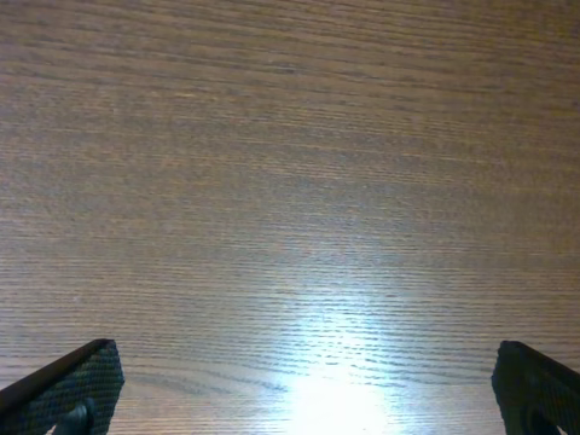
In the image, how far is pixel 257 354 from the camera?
0.23 meters

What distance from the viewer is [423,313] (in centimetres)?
23.6

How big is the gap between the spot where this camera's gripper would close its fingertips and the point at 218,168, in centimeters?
12.3

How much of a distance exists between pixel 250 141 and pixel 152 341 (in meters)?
0.12

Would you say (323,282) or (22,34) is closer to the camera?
(22,34)

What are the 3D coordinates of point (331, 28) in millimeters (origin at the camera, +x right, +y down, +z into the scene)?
(20, -89, 182)

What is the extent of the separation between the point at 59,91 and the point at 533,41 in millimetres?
231

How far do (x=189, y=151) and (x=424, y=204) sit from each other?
12.8cm

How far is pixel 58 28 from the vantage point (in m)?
0.17

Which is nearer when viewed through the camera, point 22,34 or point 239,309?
point 22,34

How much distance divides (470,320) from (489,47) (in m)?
0.16

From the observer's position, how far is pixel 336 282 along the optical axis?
0.732ft

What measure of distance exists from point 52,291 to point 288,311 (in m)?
0.12

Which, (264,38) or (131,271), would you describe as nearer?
(264,38)

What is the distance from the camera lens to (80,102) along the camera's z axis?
0.591 ft

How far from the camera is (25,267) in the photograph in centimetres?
20.0

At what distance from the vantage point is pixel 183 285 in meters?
0.21

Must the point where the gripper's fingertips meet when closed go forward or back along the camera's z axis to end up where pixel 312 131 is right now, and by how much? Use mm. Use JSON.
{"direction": "forward", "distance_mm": 101}

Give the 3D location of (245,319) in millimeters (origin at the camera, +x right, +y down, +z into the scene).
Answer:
(-25, 58, 223)

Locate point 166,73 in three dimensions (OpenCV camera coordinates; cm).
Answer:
(-5.6, -6.6, 18.0)

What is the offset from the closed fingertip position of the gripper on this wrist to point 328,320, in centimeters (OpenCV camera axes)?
(1.9, 2.6, 13.5)

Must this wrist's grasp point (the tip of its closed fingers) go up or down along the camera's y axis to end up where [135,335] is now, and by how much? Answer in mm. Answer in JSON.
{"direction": "down", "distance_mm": 30}

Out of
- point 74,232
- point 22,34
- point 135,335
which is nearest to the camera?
point 22,34

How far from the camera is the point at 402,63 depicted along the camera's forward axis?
190mm

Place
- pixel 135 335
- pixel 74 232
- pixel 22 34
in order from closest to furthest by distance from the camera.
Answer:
pixel 22 34
pixel 74 232
pixel 135 335

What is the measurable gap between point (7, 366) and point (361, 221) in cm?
20.7

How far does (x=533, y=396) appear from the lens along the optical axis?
7.7cm
